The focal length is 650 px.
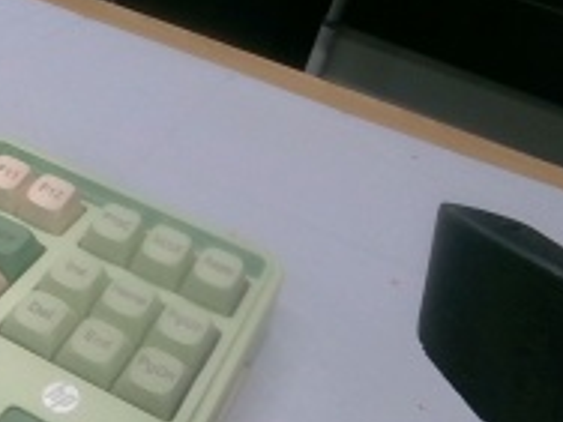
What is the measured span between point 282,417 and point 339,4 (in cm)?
153.1

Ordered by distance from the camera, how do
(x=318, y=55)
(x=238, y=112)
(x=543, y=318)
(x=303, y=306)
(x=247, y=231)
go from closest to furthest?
(x=543, y=318) → (x=303, y=306) → (x=247, y=231) → (x=238, y=112) → (x=318, y=55)

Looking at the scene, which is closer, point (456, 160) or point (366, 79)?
point (456, 160)

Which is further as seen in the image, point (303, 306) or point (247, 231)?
point (247, 231)

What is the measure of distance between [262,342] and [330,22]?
1507 millimetres

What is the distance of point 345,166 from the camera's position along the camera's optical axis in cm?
39.0

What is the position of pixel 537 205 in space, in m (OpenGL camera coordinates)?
(0.149, 0.003, -0.423)

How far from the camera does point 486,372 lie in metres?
0.09

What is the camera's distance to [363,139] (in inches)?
16.77

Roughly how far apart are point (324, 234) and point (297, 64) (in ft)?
4.92

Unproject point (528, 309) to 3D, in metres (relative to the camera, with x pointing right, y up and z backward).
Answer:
(0.028, -0.012, -0.083)

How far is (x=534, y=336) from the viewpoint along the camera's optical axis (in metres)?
0.08

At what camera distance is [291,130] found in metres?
0.41

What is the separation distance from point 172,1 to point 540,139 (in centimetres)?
103.4

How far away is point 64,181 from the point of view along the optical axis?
0.25 m

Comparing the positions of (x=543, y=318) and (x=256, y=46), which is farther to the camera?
(x=256, y=46)

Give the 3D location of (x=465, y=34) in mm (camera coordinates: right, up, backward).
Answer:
(416, 411, -1635)

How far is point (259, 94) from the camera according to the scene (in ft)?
1.44

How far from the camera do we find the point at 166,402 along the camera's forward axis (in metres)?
0.18

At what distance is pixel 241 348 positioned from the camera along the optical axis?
0.20m

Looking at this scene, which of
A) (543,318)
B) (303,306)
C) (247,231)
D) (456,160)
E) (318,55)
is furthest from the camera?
(318,55)

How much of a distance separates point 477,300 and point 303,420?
0.492 feet
